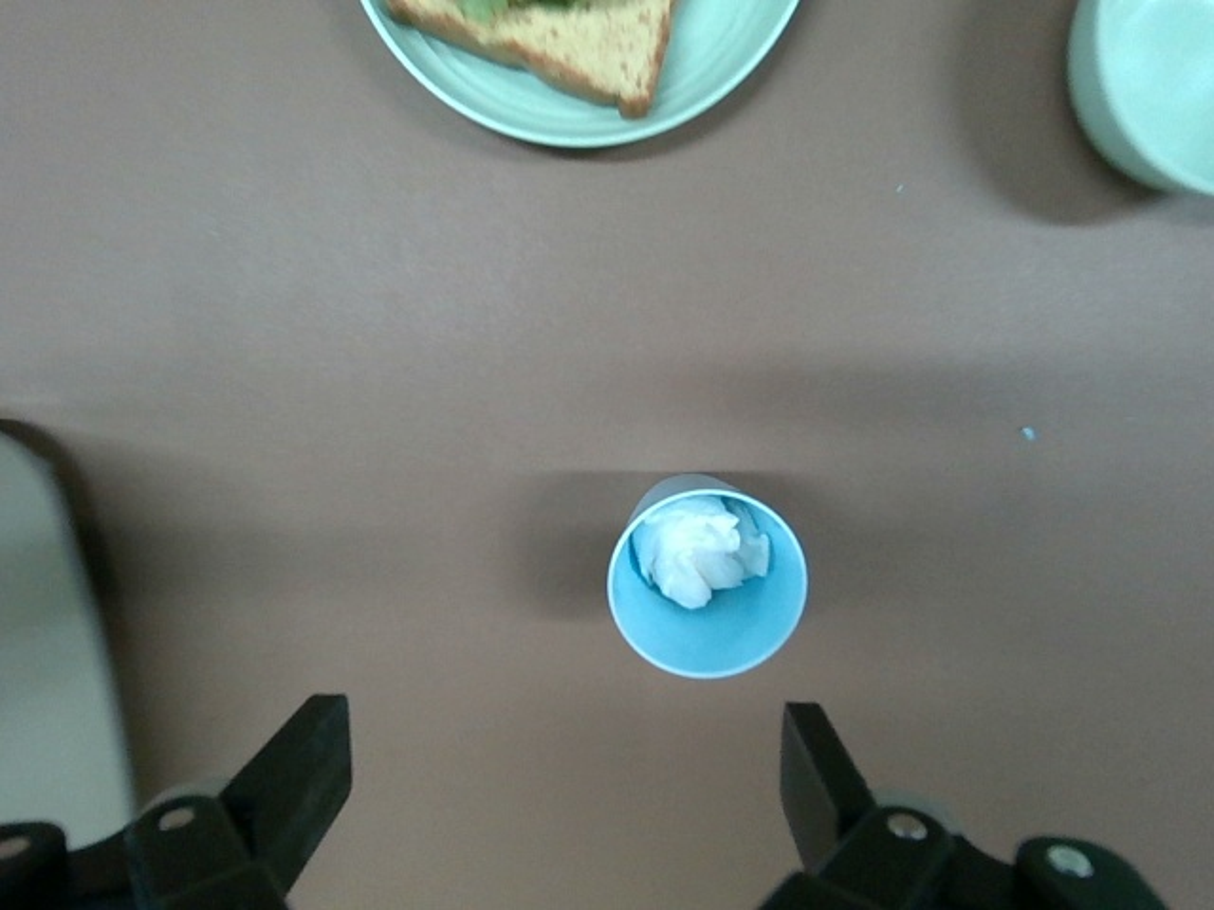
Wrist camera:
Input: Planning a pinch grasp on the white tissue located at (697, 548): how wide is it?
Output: Approximately 5.6 centimetres.
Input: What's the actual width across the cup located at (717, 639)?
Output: Approximately 8.9 centimetres.
